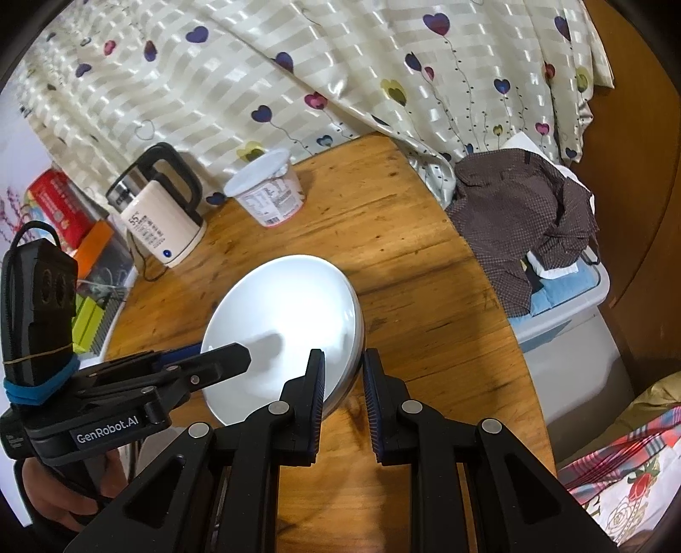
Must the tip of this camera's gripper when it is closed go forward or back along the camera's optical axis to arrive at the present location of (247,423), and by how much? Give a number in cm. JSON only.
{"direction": "back", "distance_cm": 5.9}

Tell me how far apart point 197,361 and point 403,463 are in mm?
115

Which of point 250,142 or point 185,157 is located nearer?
point 185,157

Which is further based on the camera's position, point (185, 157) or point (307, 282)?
point (185, 157)

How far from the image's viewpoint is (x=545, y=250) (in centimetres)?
43.9

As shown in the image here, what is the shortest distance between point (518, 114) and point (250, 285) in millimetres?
776

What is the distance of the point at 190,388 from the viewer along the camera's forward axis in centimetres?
11.4

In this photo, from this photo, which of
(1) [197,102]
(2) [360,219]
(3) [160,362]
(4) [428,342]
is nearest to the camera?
(3) [160,362]

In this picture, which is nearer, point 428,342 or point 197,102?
point 428,342

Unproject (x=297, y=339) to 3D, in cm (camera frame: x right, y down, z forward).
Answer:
(-3.0, 3.6, 18.2)

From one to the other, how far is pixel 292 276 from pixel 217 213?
0.501 m

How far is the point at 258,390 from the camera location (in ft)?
0.533

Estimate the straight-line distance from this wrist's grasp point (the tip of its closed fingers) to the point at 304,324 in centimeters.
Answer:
5.9

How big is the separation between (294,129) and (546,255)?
0.635 m

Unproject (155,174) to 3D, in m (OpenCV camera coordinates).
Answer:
(-0.385, -0.240, 0.408)

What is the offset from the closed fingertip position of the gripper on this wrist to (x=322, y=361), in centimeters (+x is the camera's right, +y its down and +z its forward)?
(-0.9, -0.4, -1.7)

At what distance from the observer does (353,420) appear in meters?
0.184

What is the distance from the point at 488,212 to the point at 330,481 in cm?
57.0

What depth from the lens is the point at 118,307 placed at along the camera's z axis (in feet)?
1.906

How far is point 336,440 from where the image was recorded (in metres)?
0.179

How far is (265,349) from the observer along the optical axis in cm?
18.3

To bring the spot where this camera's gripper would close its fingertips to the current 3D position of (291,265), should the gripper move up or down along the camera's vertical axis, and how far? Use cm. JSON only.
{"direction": "up", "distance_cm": 5.2}

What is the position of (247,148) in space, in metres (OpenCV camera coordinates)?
(-0.223, -0.336, 0.535)

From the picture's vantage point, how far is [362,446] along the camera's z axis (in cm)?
16.9

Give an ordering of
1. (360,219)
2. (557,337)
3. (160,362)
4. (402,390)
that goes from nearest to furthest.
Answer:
(402,390) → (160,362) → (360,219) → (557,337)

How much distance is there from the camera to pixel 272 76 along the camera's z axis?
1.360 ft

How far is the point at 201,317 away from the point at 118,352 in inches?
12.73
